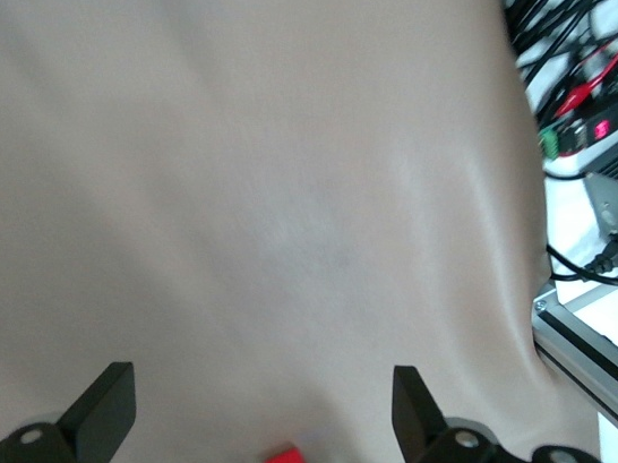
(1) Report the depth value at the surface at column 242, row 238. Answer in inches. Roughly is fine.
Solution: Estimated at 13 inches.
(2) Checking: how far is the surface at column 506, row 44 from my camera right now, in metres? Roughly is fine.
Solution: Around 0.31 metres.
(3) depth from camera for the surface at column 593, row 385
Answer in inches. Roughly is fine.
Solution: The camera is 14 inches from the surface at column 593, row 385.
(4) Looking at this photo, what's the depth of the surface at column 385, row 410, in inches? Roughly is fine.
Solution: About 17 inches from the camera.
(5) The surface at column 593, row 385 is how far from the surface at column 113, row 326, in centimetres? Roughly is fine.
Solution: I'd say 38 centimetres.
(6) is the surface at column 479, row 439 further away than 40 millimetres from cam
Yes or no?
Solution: Yes.
